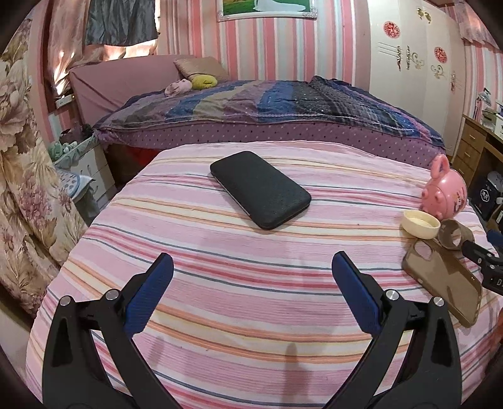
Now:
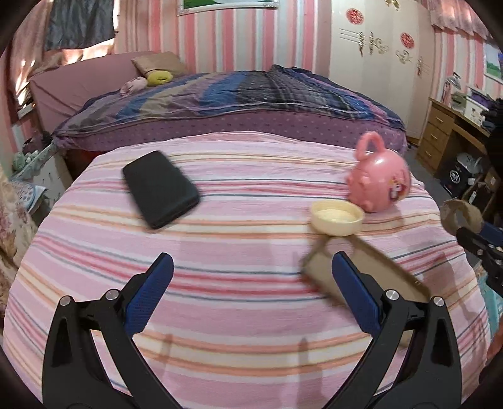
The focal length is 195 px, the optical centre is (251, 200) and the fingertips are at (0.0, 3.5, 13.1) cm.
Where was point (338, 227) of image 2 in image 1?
[425, 232]
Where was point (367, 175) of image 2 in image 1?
[440, 190]
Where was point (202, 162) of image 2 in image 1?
[297, 167]
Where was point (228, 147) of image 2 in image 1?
[318, 156]
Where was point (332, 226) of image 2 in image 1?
[421, 231]
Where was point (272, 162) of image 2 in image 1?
[357, 173]
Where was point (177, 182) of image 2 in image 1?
[284, 185]
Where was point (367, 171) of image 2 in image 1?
[440, 187]
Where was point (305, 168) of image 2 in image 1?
[385, 181]
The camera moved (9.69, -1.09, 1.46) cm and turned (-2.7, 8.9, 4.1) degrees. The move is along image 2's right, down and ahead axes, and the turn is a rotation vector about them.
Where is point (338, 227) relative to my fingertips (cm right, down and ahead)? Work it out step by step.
Same point in image 1: (425, 232)
Lens distortion: too large to triangulate
Depth ≈ 17.4 cm
Right of the camera ≈ 8.4 cm
Down from the camera ≈ 2.6 cm
Offset = (right, down, depth) − fingertips = (8.4, 2.6, 17.4) − (0.0, 3.5, 13.1) = (8.4, -0.9, 4.3) cm
Is that point where the fingertips would close? no
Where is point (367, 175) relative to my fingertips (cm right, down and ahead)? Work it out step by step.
Same point in image 1: (440, 190)
Lens distortion: too large to triangulate
Depth ≈ 19.9 cm
Right of the camera ≈ 13.7 cm
Down from the camera ≈ -2.9 cm
Offset = (right, down, depth) − fingertips = (13.7, -2.9, 19.9) − (0.0, 3.5, 13.1) = (13.7, -6.4, 6.8) cm
Is that point where the fingertips would close? no
